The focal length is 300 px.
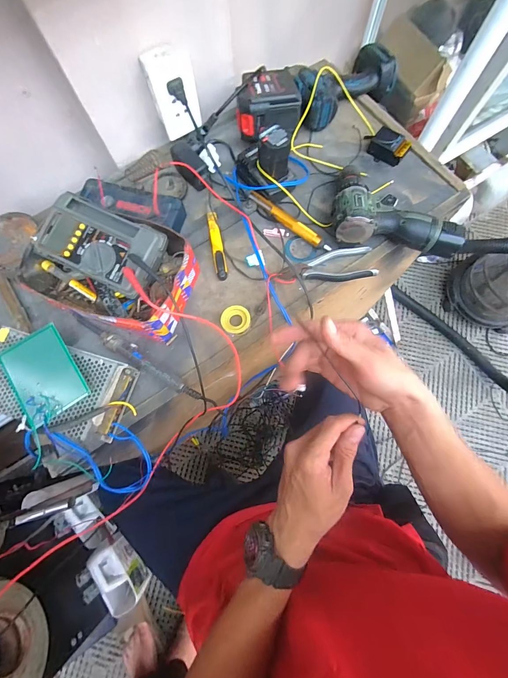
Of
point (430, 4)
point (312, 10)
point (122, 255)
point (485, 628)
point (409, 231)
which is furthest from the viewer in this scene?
point (430, 4)

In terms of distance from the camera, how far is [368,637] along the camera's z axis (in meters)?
0.25

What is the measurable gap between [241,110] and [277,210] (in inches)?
7.19

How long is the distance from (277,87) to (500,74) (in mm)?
331

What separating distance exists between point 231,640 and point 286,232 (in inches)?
21.95

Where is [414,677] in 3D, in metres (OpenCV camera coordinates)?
(0.110, 0.234, 0.208)

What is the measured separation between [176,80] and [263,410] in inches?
35.83

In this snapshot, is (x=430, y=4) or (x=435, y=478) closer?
(x=435, y=478)

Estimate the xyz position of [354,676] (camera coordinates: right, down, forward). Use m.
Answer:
(0.074, 0.251, 0.224)

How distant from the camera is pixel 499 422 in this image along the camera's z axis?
1123mm

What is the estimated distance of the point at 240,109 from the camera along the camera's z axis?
1.708 feet

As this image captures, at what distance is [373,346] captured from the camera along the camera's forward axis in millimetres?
301

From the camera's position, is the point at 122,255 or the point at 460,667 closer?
the point at 460,667

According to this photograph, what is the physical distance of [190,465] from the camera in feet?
3.48

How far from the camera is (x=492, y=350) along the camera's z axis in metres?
1.17

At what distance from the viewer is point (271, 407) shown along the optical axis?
1.08 metres

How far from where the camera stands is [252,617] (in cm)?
32.2

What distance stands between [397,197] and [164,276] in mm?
435

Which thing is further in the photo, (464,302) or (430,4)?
(464,302)

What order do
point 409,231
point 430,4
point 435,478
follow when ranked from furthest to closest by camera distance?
point 430,4
point 409,231
point 435,478

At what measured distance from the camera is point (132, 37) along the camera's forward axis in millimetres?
456

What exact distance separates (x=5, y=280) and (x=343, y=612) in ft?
2.19

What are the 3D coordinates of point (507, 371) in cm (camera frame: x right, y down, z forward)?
(94.7, 12.2, 113.0)
